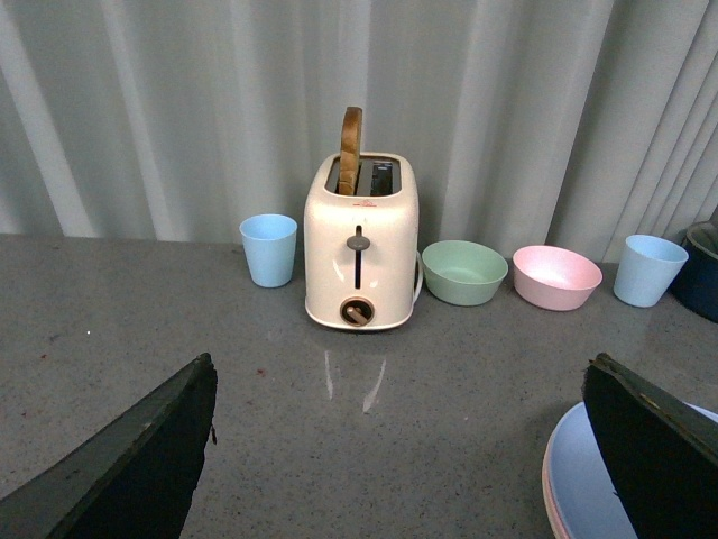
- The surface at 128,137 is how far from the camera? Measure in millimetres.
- 669 millimetres
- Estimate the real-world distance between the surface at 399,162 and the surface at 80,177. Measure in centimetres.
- 49.8 centimetres
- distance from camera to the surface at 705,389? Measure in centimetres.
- 48.8 centimetres
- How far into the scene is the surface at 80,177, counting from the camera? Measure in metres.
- 0.693 metres
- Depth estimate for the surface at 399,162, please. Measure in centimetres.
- 61.3 centimetres
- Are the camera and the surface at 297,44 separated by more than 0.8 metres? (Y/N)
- N
